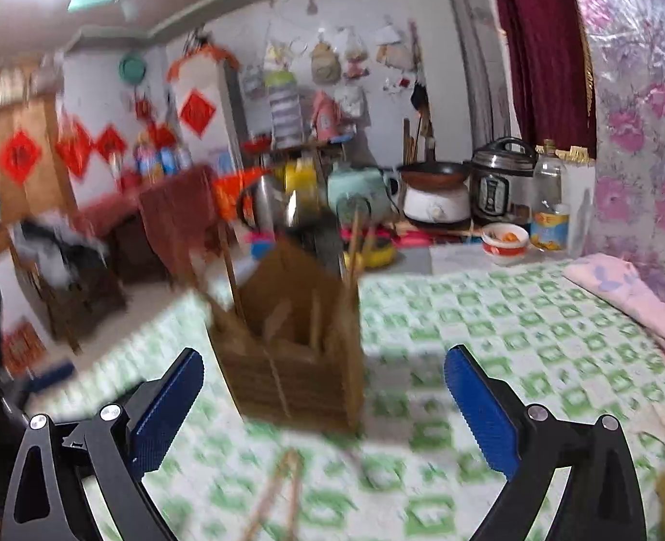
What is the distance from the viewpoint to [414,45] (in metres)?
1.764

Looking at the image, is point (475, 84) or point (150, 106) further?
point (150, 106)

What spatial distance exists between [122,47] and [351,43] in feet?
7.287

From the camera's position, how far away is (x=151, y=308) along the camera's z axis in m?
1.713

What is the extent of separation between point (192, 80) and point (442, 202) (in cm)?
238.7

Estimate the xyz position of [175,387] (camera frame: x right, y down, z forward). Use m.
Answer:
(-0.053, 0.040, 0.085)

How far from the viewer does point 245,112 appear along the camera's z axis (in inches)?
92.96

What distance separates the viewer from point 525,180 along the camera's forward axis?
0.740 meters

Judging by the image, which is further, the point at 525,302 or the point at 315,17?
the point at 315,17

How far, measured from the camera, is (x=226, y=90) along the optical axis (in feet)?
6.836

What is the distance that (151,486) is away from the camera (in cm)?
21.3

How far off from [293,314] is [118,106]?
9.902ft

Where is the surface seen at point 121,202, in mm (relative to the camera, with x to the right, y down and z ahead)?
(-1241, -393, 1395)

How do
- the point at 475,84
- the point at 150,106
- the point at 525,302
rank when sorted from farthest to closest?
the point at 150,106
the point at 475,84
the point at 525,302

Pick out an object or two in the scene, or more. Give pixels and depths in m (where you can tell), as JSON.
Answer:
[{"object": "green-checked cloth", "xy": [493, 324], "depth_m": 0.423}, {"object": "pink blanket", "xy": [638, 305]}, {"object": "kettle", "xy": [270, 203], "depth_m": 1.085}, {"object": "bamboo utensil holder", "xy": [294, 368], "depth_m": 0.268}, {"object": "oil bottle", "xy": [549, 198], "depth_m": 0.578}, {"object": "pressure cooker", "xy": [500, 184], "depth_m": 0.765}]

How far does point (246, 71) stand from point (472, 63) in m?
1.911

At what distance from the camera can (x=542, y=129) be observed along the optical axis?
0.733 metres

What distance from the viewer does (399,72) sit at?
76.41 inches
